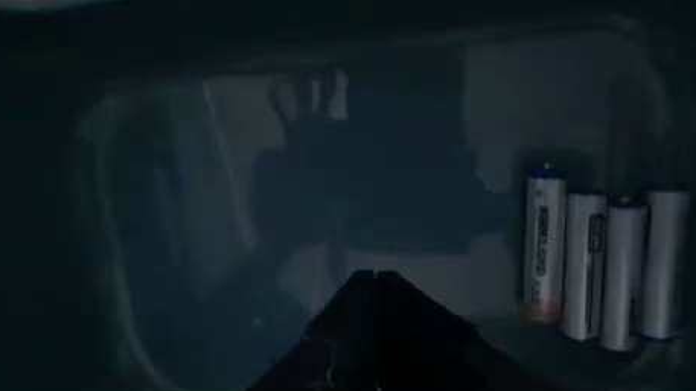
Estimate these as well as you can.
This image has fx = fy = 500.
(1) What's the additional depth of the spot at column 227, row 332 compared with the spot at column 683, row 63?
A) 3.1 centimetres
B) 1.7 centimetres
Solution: A
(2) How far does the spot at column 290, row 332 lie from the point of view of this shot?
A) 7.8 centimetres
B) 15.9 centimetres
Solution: B
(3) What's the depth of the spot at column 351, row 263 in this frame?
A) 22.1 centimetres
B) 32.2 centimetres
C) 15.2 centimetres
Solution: C
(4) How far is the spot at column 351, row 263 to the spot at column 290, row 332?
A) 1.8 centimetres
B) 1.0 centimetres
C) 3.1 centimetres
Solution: C
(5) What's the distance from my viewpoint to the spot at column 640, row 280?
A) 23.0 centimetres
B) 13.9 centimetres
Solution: B
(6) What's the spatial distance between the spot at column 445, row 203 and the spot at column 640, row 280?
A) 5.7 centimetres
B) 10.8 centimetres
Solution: A
